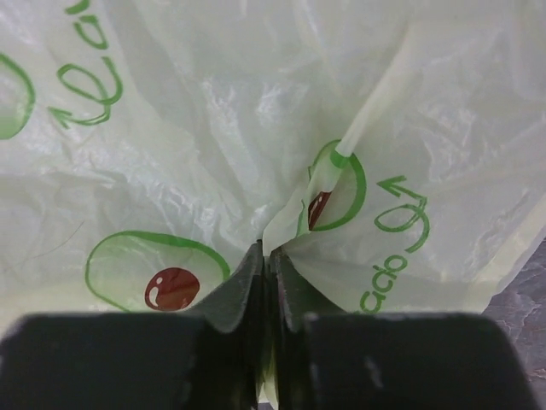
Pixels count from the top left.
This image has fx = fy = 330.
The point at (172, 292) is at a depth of fifteen centimetres.
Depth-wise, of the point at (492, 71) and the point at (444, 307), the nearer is the point at (492, 71).
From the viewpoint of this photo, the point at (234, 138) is thirteen centimetres away.
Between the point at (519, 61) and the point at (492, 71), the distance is one centimetre.
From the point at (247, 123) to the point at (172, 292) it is eight centimetres.
